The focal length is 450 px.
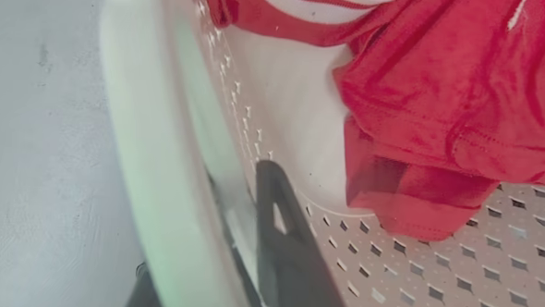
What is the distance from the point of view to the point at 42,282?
0.40 m

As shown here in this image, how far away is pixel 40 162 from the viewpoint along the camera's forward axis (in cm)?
40.9

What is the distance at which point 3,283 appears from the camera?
40.0 cm

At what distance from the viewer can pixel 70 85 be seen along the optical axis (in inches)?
16.27

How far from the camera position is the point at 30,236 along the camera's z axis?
1.301 feet

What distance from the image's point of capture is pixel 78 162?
399mm
